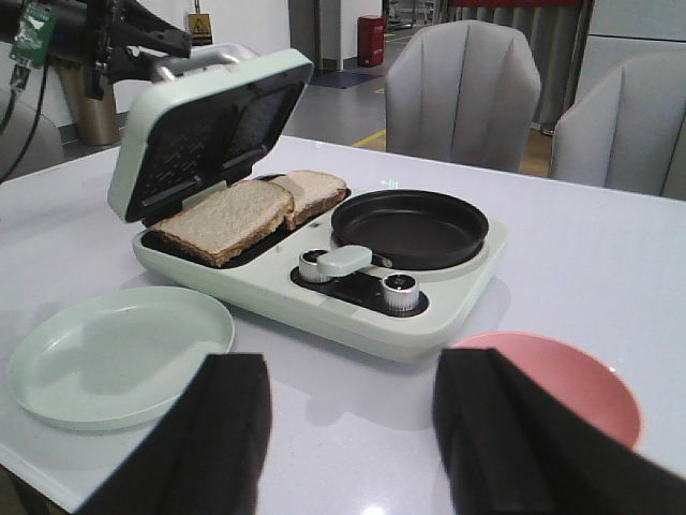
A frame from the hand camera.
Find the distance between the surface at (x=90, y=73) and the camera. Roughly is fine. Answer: 48 cm.
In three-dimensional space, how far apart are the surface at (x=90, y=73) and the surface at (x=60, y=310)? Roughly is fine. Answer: 24 cm.
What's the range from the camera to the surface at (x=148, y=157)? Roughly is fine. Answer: 44 cm.
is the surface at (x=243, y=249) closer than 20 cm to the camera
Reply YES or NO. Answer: NO.
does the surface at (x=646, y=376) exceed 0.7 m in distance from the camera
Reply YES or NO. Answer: NO.
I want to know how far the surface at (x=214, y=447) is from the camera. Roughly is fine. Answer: 8 cm.
